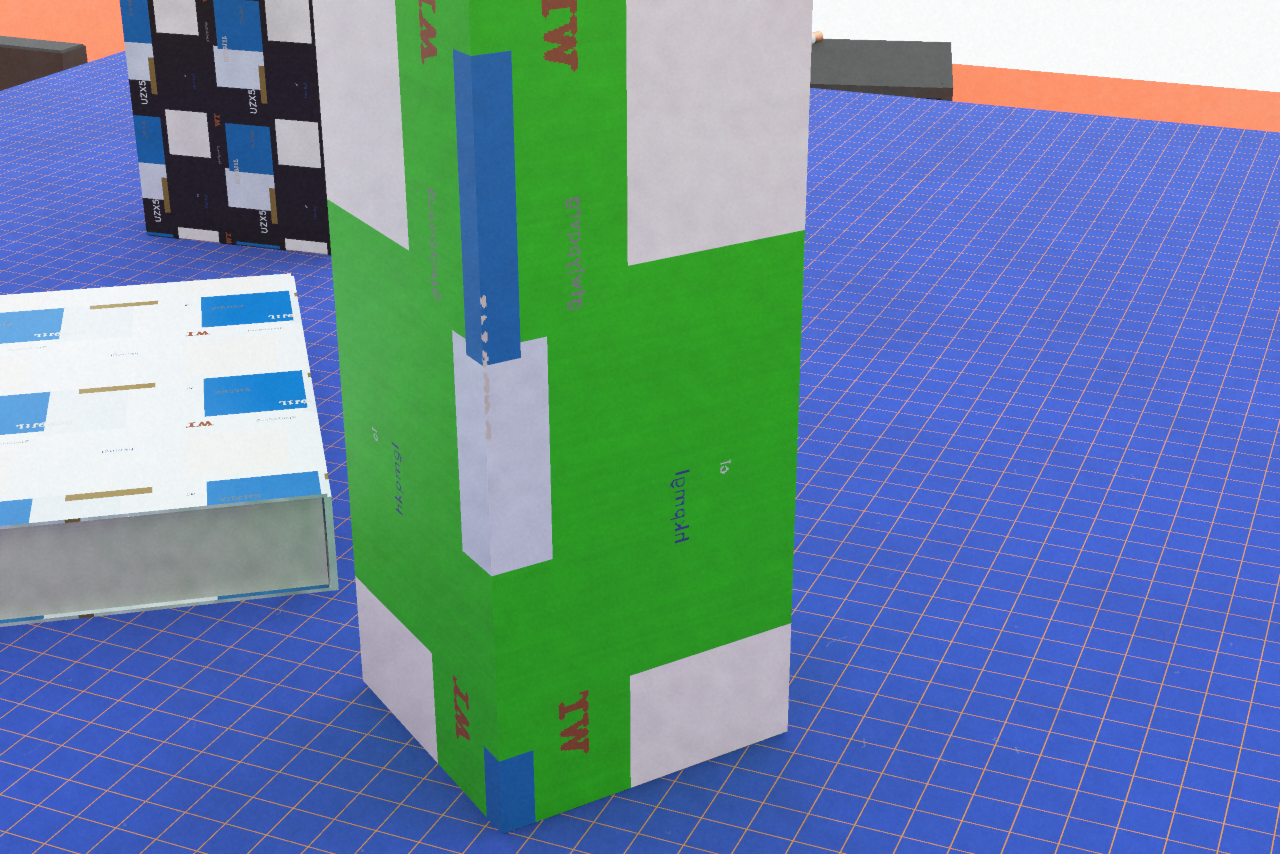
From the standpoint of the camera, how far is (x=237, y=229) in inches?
30.26

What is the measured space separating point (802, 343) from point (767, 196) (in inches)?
11.53

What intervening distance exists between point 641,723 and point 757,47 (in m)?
0.150

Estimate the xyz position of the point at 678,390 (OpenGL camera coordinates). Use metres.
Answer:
(0.008, 0.008, -0.383)

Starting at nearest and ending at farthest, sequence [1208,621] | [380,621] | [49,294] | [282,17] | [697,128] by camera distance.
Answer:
[697,128] → [380,621] → [1208,621] → [49,294] → [282,17]

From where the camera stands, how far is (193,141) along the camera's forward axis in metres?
0.759

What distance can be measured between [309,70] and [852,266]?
0.230 m

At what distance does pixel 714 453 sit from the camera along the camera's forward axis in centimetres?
39.4

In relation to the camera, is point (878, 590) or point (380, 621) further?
point (878, 590)

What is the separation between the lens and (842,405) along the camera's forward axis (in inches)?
24.26

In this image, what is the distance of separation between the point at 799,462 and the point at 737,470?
17.8 centimetres

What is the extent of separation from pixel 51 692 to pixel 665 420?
179mm

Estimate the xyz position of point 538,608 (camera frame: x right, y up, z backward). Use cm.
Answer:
(-2.1, -3.8, -38.3)

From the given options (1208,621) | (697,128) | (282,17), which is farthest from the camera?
(282,17)

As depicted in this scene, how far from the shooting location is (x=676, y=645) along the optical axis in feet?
1.338

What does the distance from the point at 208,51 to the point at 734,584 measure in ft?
1.395

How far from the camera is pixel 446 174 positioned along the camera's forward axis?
0.351 metres

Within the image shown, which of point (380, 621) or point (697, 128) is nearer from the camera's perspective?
point (697, 128)

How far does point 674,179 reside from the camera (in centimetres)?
36.4

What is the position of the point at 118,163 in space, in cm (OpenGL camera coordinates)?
(-25.1, 12.7, -88.7)

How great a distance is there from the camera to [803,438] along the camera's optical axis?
0.592 metres

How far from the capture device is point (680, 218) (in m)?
0.368
